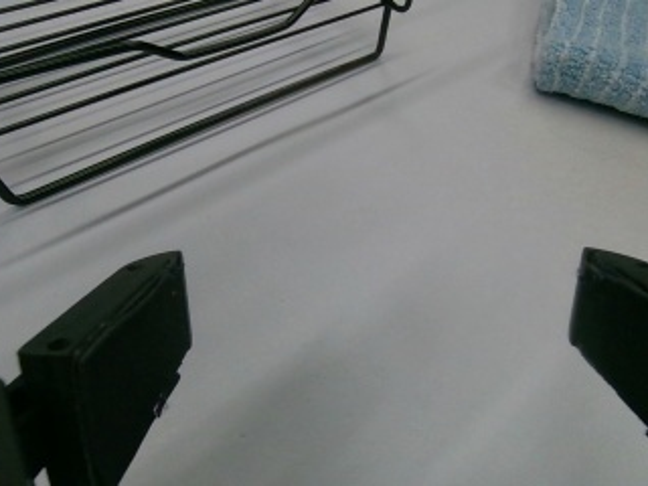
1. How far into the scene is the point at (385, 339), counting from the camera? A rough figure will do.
Estimated at 15 cm.
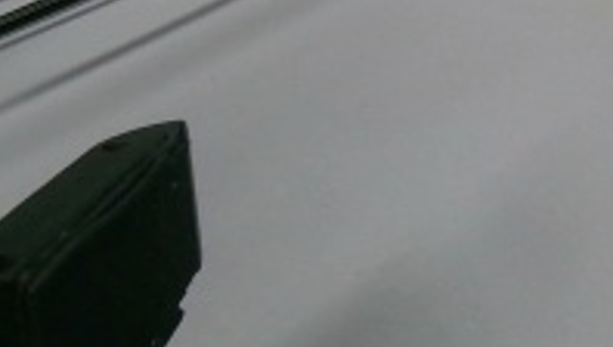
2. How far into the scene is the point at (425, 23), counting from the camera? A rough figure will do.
Estimated at 19 cm.
